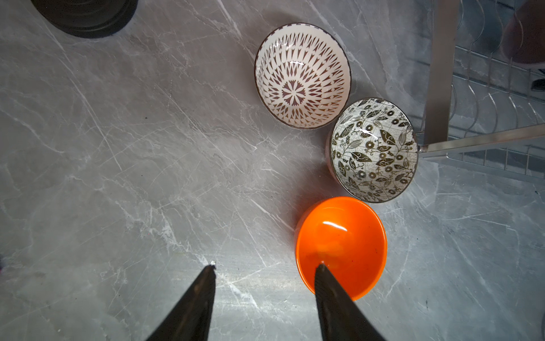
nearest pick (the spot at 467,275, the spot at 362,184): The spot at 362,184.
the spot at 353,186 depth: 25 centimetres.
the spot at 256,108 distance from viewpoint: 26 centimetres.
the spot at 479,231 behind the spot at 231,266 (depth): 7 centimetres.
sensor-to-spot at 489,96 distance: 33 centimetres.
